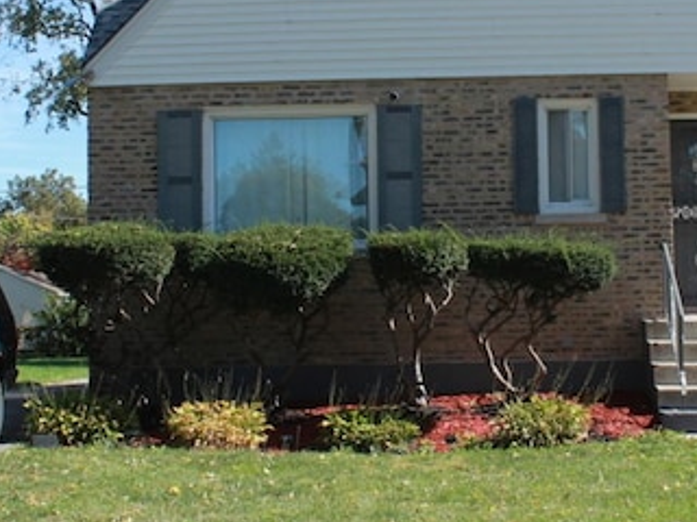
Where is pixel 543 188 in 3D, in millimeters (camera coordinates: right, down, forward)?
(2154, -805, 14169)

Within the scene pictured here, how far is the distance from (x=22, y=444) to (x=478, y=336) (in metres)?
4.48

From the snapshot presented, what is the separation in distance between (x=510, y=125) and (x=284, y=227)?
2999 millimetres

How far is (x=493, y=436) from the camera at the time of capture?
11.8 metres

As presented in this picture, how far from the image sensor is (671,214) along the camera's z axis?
564 inches

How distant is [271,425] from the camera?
13057mm

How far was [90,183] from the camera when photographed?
47.6 ft

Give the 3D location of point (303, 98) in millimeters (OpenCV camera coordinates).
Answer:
(-496, -1807, 14379)

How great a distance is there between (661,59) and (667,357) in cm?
327

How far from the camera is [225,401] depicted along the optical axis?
1270 cm

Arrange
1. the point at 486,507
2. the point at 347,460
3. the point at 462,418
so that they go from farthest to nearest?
the point at 462,418 > the point at 347,460 > the point at 486,507

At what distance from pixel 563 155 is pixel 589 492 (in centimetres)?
592

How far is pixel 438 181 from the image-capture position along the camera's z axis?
14227 mm

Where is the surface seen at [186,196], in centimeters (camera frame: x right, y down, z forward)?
(-178, -71, 1436)

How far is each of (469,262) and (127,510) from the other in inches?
195

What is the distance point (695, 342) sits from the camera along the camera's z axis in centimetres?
1322

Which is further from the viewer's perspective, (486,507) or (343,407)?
(343,407)

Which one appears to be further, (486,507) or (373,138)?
(373,138)

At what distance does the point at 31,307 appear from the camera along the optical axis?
30.2m

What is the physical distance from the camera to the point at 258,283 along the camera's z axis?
1233cm

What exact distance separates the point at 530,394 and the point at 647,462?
2858 millimetres

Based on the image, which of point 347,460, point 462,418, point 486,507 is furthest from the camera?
point 462,418

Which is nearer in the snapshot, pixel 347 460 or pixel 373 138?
pixel 347 460
